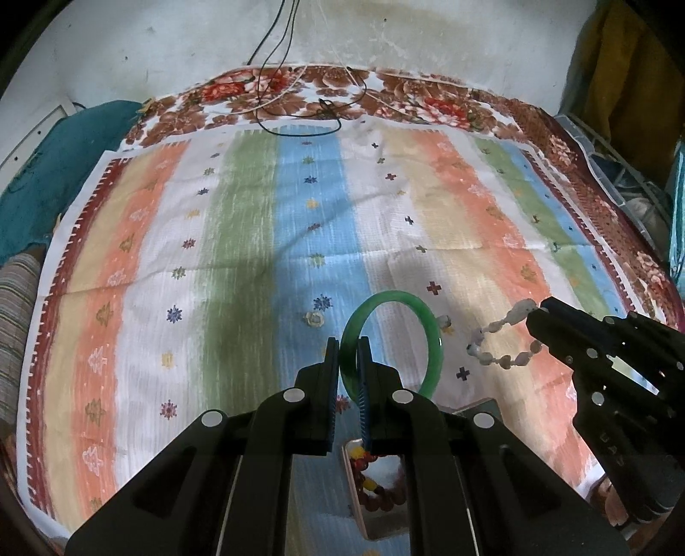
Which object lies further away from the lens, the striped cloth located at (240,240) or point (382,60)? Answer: Point (382,60) is farther.
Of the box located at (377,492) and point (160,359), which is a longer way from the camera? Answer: Point (160,359).
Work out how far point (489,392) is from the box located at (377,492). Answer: Around 16.9 cm, point to point.
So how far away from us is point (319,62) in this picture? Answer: Maybe 63.0 cm.
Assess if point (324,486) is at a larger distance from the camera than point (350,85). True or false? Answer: False
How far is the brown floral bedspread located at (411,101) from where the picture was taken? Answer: Approximately 63.8 cm.
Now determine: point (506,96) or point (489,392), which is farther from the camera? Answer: That would be point (506,96).
